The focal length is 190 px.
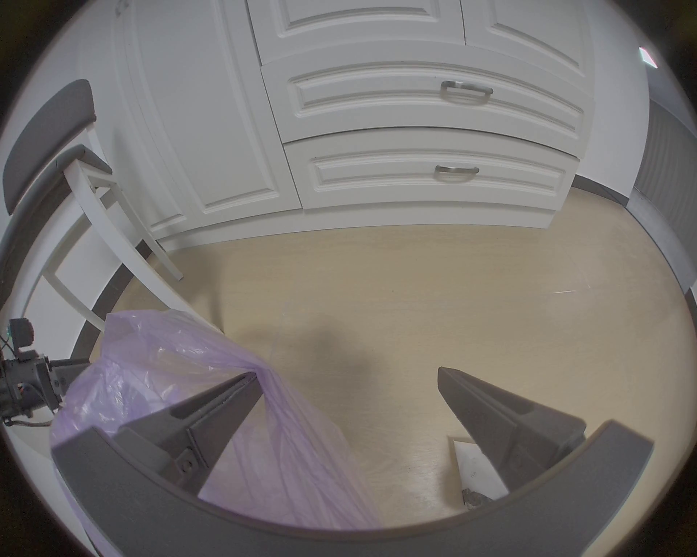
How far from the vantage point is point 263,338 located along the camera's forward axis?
350 millimetres

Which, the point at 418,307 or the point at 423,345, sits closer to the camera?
the point at 423,345

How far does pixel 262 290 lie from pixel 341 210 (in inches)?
11.73

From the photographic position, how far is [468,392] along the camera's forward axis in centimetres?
6.3

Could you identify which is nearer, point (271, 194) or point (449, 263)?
point (449, 263)

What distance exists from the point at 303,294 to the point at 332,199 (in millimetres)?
257

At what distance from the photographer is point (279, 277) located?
1.498 ft

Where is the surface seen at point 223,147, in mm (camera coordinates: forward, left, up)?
(357, 315, 331)

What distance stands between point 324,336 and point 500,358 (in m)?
0.319

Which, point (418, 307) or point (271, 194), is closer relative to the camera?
point (418, 307)

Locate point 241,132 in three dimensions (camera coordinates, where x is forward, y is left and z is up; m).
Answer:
(0.333, 0.251, 0.343)

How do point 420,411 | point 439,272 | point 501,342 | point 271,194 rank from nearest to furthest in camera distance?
point 420,411
point 501,342
point 439,272
point 271,194

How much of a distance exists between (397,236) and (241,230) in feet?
1.666

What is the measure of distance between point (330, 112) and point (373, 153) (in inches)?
5.03

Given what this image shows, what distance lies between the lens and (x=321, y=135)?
344 mm

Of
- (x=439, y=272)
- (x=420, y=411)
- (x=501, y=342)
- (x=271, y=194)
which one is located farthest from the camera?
(x=271, y=194)

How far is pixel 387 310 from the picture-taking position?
1.162ft

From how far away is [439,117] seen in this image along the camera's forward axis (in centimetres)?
28.3

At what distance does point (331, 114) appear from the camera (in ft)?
1.003

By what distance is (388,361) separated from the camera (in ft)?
0.955

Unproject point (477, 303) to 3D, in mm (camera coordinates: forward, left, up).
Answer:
(329, -258, -48)

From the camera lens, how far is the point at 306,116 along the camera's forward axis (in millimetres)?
311

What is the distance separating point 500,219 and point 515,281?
22.4 cm
